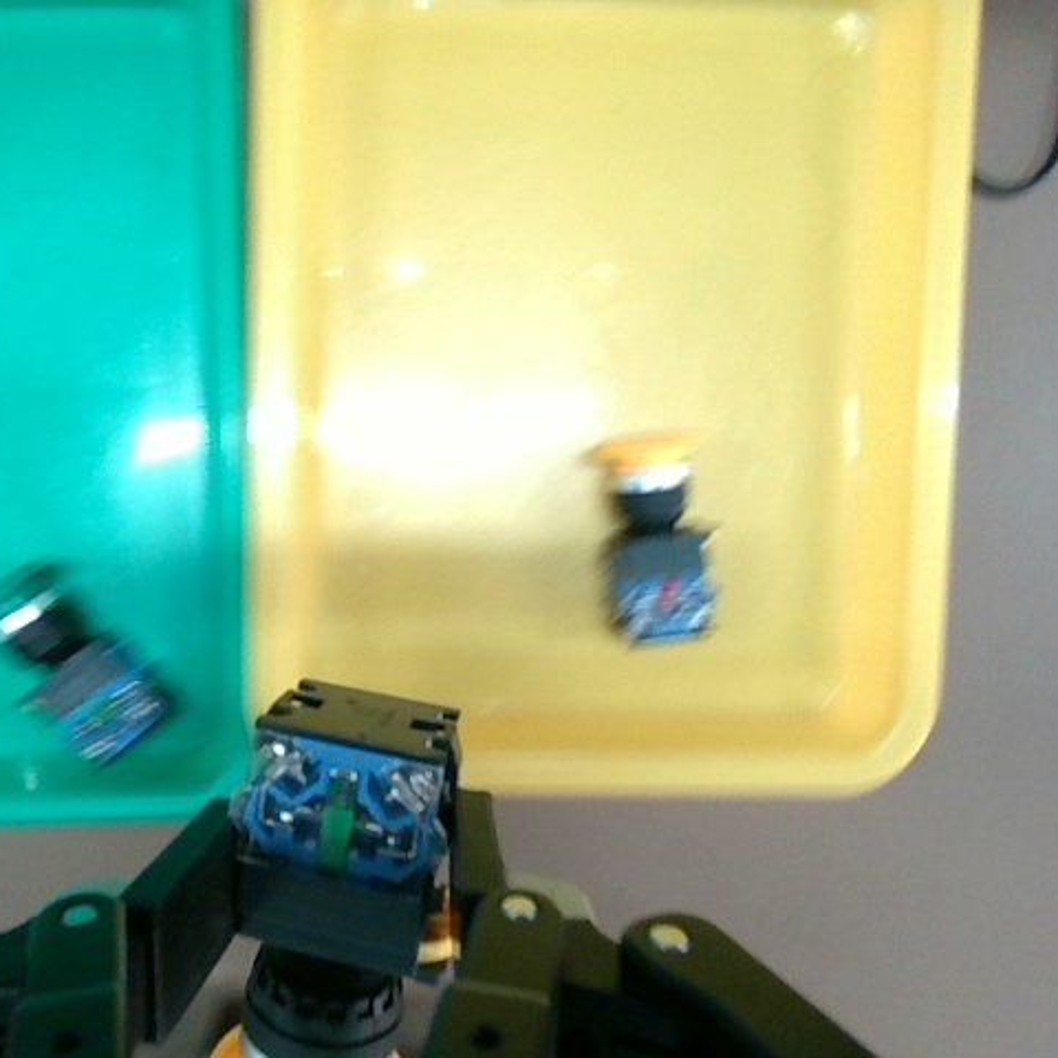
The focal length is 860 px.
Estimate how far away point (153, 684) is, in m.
0.33
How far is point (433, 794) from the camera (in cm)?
14.4
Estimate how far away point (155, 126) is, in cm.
33.4
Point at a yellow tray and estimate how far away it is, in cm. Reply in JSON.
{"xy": [554, 225], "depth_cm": 34.0}
